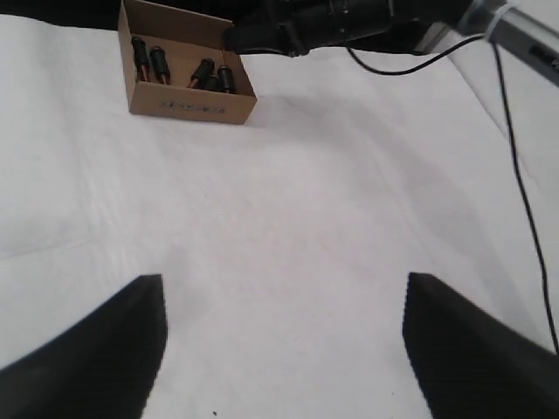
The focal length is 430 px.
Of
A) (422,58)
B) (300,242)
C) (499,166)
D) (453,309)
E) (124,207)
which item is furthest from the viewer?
(422,58)

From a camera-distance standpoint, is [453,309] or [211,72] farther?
[211,72]

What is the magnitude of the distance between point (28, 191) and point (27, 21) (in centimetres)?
23.8

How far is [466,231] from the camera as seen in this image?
0.648 meters

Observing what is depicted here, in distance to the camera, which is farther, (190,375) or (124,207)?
(124,207)

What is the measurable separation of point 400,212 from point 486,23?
0.279 m

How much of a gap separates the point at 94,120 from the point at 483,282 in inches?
21.30

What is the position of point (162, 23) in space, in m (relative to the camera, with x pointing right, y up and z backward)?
(-0.157, 0.223, -0.577)

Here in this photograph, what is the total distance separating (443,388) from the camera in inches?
3.80

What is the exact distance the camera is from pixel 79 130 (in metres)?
0.468

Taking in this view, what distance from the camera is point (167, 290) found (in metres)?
0.412

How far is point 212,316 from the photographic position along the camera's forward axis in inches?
16.40

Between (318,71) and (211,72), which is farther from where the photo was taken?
(318,71)

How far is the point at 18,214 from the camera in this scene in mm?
395

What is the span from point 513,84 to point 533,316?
17.72 inches

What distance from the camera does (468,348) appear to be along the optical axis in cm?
8.5

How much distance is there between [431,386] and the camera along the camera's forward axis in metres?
0.103

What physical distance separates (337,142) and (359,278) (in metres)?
0.214

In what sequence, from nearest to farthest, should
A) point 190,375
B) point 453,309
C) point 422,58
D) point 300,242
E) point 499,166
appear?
point 453,309 → point 190,375 → point 300,242 → point 499,166 → point 422,58

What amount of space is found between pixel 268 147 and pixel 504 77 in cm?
54.8

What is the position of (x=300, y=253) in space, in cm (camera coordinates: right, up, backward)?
(2.4, -7.3, -50.0)

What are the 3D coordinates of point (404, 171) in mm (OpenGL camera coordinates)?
(192, 30, -665)

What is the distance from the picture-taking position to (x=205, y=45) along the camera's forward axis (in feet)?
2.055
